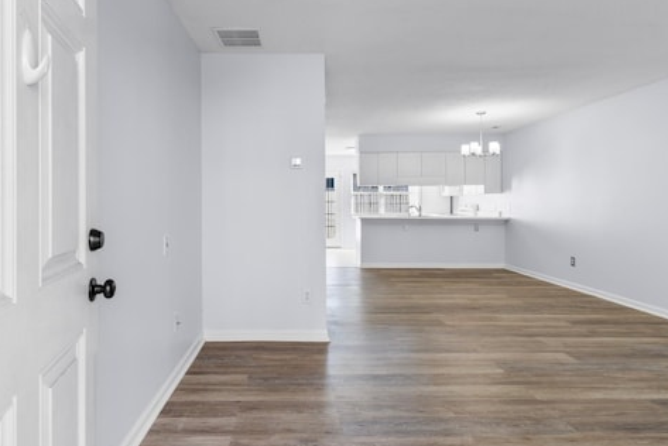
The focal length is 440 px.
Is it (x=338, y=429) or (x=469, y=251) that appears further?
(x=469, y=251)

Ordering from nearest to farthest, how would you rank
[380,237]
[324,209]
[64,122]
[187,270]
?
[64,122] < [187,270] < [324,209] < [380,237]

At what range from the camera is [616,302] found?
18.2ft

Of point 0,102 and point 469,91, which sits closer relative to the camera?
point 0,102

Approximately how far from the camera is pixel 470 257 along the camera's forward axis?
27.1 feet

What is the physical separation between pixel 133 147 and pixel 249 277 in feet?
6.21

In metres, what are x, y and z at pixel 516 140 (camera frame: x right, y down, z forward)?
(3.12, -1.44, 7.85)

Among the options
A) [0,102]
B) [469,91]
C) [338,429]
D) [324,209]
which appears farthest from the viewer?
[469,91]

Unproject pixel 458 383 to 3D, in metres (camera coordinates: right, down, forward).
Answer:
(0.81, 1.06, 3.06)

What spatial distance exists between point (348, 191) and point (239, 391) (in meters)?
8.66

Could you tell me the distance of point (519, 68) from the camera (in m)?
4.34

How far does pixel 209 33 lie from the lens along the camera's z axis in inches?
125

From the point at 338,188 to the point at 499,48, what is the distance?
7516mm

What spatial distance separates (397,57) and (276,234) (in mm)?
1912

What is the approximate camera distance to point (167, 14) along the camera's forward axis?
264cm

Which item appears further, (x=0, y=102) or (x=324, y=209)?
(x=324, y=209)

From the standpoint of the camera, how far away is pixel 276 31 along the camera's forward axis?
3.19 meters

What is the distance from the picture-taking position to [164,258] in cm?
259

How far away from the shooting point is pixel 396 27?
128 inches

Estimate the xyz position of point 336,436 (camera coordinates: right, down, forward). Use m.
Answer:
(0.01, 1.09, 2.31)

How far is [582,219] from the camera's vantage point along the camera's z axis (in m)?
6.14

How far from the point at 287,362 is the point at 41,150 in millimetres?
2777

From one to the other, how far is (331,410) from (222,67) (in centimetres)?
278
